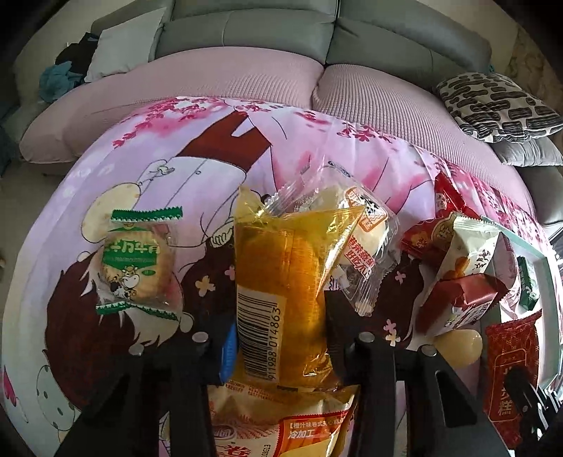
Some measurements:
Compute the norm of the vector from the orange roll pack located at (291, 422) to the pink cloth located at (169, 148). No need to be exact.
approx 25 cm
Tell me the distance from the camera to the orange roll pack located at (291, 422). No need to be exact.
It's roughly 7 cm from the lens.
The yellow cake pack located at (281, 266) — depth? No need to be exact.
Close to 8 cm.
The round green-labelled biscuit located at (135, 266) to point (220, 108), how far? No need to be exact.
It comes to 24 cm.
The pink cloth located at (169, 148): more than 7.7 cm from the lens or not? Yes or no?
yes
How far apart, point to point, are the yellow cake pack located at (281, 266) and point (260, 380)? No need to be exact.
Roughly 6 cm in a straight line.
How far away from the viewer does the round green-labelled biscuit located at (135, 266) sit? No need to be exact.
Its depth is about 11 cm.
